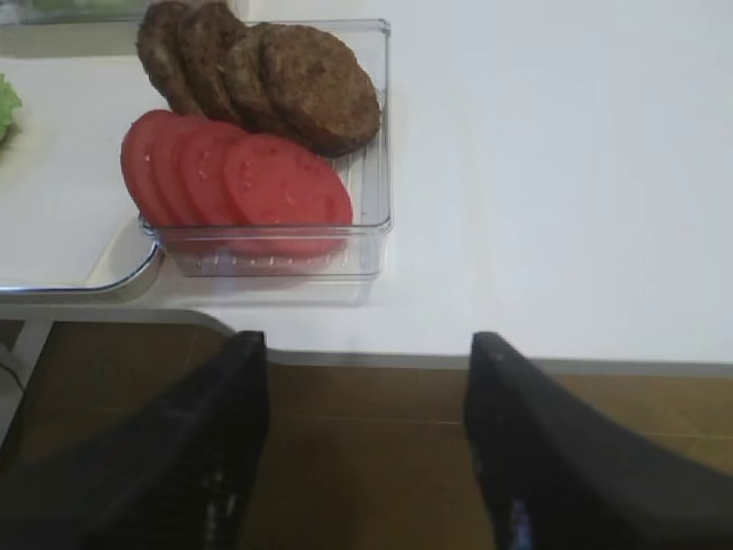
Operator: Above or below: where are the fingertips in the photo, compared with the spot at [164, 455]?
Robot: above
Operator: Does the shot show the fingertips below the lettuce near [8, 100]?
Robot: yes
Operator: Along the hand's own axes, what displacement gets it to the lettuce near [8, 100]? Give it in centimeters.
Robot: left 24.9; up 2.5; forward 30.2
